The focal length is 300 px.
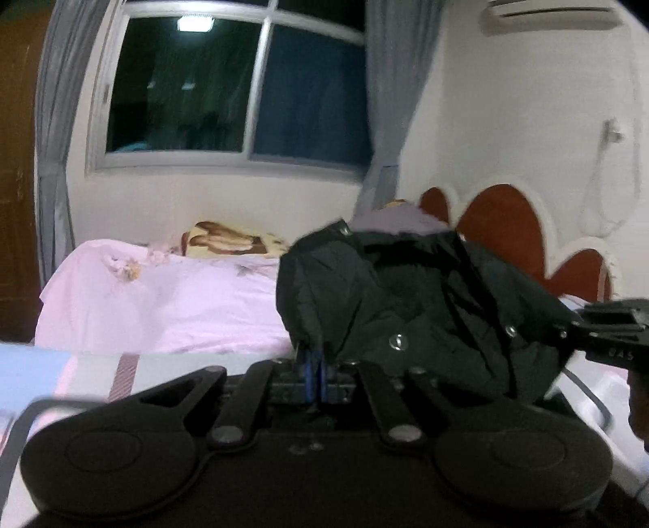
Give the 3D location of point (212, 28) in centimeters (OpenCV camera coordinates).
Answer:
(-55.7, -126.6, 106.9)

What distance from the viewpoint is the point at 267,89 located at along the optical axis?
4.362 feet

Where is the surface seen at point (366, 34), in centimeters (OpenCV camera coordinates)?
(25.1, -136.3, 128.3)

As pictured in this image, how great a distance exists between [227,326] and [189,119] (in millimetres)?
1280

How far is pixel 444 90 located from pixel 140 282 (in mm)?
1974

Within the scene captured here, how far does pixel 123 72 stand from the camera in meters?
0.99

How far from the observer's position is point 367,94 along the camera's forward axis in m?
1.47

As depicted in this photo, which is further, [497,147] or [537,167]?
[497,147]

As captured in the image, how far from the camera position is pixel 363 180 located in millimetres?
1723

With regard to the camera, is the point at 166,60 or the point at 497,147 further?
the point at 497,147

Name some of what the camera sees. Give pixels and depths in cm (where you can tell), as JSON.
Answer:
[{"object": "window", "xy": [235, 89]}, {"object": "pink sheet", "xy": [162, 301], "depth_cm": 52.5}, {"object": "black jacket", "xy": [410, 309]}, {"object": "patterned pillow", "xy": [227, 244], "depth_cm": 113.6}]

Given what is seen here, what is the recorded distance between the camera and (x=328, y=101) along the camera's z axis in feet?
4.81

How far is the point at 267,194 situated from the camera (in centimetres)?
151.8

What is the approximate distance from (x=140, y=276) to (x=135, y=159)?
919mm

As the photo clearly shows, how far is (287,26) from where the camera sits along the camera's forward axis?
119.0cm

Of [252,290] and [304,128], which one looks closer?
[252,290]

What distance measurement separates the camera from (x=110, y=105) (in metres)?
1.04

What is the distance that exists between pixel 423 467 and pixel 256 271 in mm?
580
